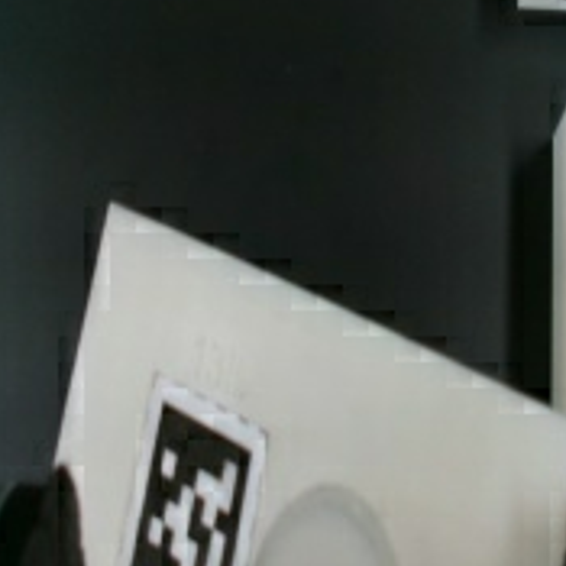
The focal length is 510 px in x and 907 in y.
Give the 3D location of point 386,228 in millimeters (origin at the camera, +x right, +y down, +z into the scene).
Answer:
(48, -14, 234)

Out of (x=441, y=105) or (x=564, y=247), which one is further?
(x=441, y=105)

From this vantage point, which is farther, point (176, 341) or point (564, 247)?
point (564, 247)

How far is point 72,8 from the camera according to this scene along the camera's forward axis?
0.285 meters

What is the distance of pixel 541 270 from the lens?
21.8 centimetres

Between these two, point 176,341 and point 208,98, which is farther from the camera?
point 208,98

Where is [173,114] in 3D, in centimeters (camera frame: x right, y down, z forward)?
(-5.7, -4.9, 26.4)

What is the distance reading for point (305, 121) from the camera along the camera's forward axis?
9.79 inches

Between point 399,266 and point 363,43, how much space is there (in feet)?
0.215

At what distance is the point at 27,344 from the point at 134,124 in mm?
82

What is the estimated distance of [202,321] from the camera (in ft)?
0.359

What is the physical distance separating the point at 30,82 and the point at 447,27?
0.222 meters

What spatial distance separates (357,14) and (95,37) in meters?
0.142

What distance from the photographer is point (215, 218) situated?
0.827 feet

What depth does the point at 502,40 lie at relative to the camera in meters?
0.234

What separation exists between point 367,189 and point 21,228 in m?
0.181

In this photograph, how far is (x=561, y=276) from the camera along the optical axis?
20.3cm

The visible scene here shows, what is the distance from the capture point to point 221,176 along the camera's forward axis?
0.834 feet

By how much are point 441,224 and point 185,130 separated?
0.129 m

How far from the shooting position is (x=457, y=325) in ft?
0.730

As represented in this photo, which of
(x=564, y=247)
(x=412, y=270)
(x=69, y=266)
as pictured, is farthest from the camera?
(x=69, y=266)

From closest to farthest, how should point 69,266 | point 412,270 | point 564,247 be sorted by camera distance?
1. point 564,247
2. point 412,270
3. point 69,266

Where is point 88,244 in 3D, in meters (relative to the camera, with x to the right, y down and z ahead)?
(-0.099, -0.011, 0.264)
